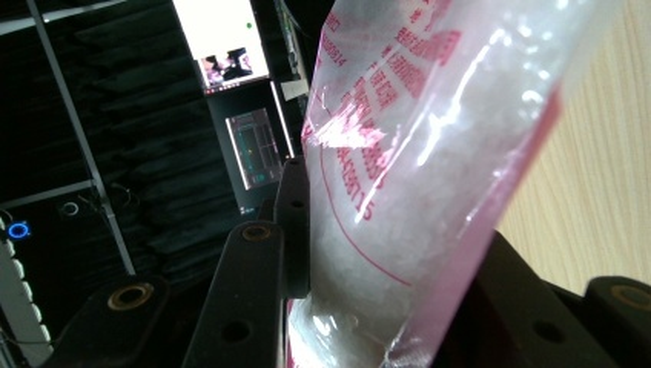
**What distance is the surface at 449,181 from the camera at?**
Depth: 6cm.

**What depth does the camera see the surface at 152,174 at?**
Roughly 213cm from the viewpoint.

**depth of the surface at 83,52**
The surface at 83,52 sits about 202cm away.

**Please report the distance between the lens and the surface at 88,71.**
203cm, roughly.

